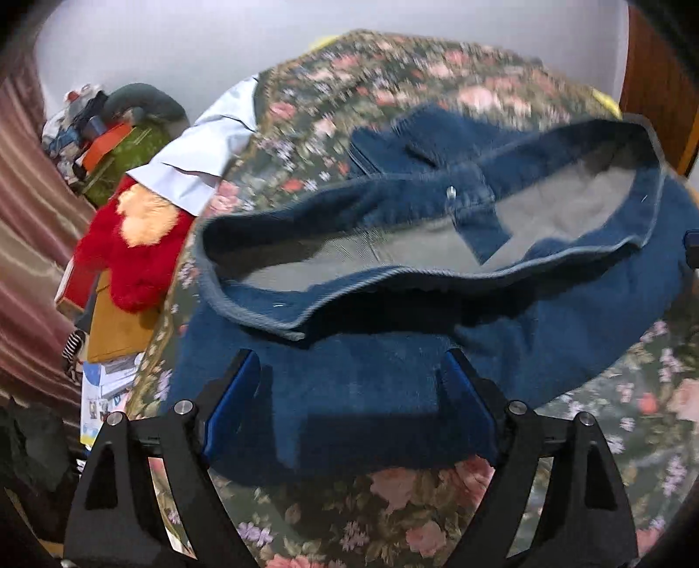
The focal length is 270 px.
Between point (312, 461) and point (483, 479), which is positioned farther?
point (483, 479)

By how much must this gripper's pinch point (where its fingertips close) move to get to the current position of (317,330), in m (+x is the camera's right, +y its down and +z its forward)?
(-0.017, -0.008, 0.009)

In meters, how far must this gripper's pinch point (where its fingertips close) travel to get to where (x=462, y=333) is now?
0.07

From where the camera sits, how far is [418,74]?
426 mm

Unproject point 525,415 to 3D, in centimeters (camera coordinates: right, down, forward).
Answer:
(5.4, 4.1, 6.2)

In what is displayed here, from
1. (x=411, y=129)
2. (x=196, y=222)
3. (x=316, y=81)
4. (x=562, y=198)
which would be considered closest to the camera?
(x=562, y=198)

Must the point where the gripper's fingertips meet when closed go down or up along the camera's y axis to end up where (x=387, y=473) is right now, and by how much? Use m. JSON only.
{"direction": "down", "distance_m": 0.105}

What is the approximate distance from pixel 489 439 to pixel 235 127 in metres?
0.58

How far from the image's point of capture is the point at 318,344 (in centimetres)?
13.7

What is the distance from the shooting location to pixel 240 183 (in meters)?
0.29

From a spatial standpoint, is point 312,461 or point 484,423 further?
point 312,461

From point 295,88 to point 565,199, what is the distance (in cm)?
48.9

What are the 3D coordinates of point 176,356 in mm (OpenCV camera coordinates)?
(-143, 63, 181)

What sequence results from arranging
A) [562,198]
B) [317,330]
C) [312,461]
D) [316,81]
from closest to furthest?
[312,461], [317,330], [562,198], [316,81]

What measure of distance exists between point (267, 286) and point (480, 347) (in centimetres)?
14.0

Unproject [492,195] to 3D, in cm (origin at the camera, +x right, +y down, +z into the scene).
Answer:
(13.2, -7.9, 21.6)

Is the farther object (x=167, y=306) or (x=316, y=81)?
(x=316, y=81)

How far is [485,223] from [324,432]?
0.20 m

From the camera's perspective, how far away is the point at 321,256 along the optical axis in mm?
194

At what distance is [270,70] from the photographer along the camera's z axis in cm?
51.1

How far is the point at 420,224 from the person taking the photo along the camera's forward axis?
21.0 cm

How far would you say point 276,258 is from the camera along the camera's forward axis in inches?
7.23

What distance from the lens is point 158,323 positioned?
24.5 centimetres

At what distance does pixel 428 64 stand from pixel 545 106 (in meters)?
0.33

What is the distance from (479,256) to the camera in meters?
0.20

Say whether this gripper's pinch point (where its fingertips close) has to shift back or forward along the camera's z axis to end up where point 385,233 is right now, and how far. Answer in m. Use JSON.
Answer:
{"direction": "forward", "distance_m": 0.077}

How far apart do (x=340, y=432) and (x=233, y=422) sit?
0.05 m
